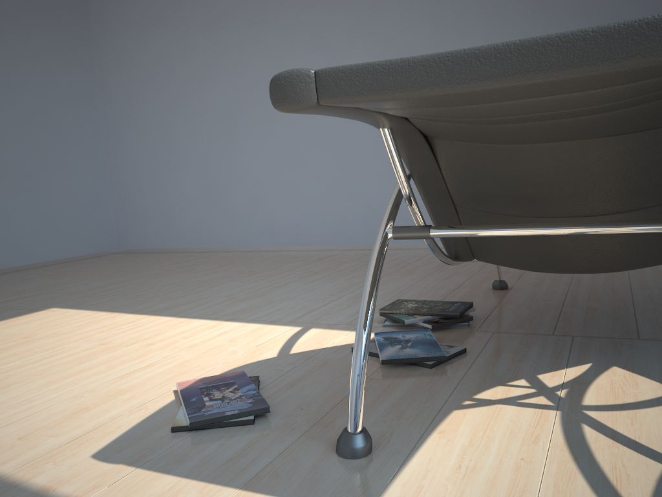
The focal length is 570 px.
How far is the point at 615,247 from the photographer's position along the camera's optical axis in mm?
1429

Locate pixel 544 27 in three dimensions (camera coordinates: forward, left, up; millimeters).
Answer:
(3870, -1442, 1490)

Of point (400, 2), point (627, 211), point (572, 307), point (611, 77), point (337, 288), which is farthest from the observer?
point (400, 2)

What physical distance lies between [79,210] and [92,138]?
2.42 feet

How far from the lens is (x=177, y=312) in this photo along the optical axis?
2686 millimetres

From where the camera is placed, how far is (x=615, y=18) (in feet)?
12.1

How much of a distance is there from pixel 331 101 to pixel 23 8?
537cm

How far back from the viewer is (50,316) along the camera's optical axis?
2.79m

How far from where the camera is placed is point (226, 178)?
16.9 feet

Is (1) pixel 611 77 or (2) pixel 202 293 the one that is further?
(2) pixel 202 293

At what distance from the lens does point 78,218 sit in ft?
17.9

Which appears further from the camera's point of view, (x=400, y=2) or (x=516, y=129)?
(x=400, y=2)

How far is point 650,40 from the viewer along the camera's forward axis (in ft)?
1.84

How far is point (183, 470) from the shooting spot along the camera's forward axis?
1.14 metres

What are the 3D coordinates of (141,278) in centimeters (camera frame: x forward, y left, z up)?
(390, 129, -20)

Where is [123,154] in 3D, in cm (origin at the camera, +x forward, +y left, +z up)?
(566, 205, 92)

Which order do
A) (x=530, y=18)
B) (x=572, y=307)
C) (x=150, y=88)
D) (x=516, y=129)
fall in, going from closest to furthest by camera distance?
(x=516, y=129) → (x=572, y=307) → (x=530, y=18) → (x=150, y=88)

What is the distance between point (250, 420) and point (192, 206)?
426 cm

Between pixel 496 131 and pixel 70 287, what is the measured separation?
11.1 feet

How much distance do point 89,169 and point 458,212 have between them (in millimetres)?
4925

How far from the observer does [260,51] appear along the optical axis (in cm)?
484

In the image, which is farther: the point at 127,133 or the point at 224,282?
the point at 127,133

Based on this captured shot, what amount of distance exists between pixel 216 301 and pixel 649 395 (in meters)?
2.04
